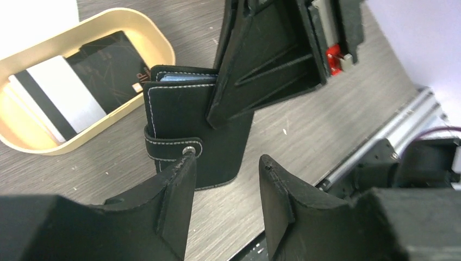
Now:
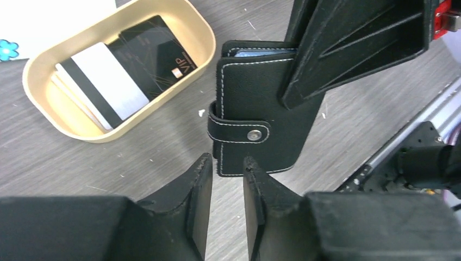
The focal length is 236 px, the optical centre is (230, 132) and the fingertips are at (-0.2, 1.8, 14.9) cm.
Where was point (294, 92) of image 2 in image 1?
[217, 114]
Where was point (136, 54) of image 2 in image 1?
[96, 68]
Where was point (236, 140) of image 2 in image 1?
[172, 157]
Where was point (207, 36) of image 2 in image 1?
[168, 53]
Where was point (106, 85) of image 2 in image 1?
[63, 97]
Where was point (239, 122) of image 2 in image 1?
[172, 140]
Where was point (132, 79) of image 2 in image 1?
[90, 93]
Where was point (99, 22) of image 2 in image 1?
[58, 35]
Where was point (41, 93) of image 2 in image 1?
out of view
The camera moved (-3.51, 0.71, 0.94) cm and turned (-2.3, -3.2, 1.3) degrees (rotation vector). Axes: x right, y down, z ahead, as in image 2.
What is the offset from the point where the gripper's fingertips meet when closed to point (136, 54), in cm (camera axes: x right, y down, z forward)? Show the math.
In image 1: (96, 68)
Lens distortion: small
Corrected for the turn = (96, 68) rotated by (2.3, 3.2, -1.3) degrees = (110, 63)
Disparity in x = 110 - 136 = -26 px
Pixels from centre = 110 - 230 = -120 px
Depth = (focal length · move right - pixels from centre · move ahead) / disparity = (236 · (-3.51) - (-120) · 0.94) / (-26) = (-828.36 - (-112.8)) / (-26) = -715.56 / (-26) = 27.5 cm
Right of the camera = (x - centre x) · depth / focal length = (136 - 230) · 27.5 / 236 = -11.0 cm
Down from the camera = (y - centre y) · depth / focal length = (54 - 132) · 27.5 / 236 = -9.1 cm
From the fingertips = (right, down, depth) - fingertips = (-11.0, -9.1, 27.5) - (-0.2, 1.8, 14.9) = (-10.8, -10.9, 12.6) cm
Between the fingers? no
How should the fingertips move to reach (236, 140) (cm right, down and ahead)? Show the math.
In image 1: (172, 157)
Lens distortion: small
Corrected for the turn = (172, 157) rotated by (2.3, 3.2, -1.3) degrees = (186, 148)
Disparity in x = 186 - 236 = -50 px
Pixels from centre = 186 - 230 = -44 px
Depth = (focal length · move right - pixels from centre · move ahead) / disparity = (236 · (-3.51) - (-44) · 0.94) / (-50) = (-828.36 - (-41.36)) / (-50) = -787 / (-50) = 15.7 cm
Right of the camera = (x - centre x) · depth / focal length = (236 - 230) · 15.7 / 236 = 0.4 cm
Down from the camera = (y - centre y) · depth / focal length = (140 - 132) · 15.7 / 236 = 0.5 cm
From the fingertips = (right, down, depth) - fingertips = (0.4, 0.5, 15.7) - (-0.2, 1.8, 14.9) = (0.6, -1.3, 0.8) cm
Between the fingers? maybe
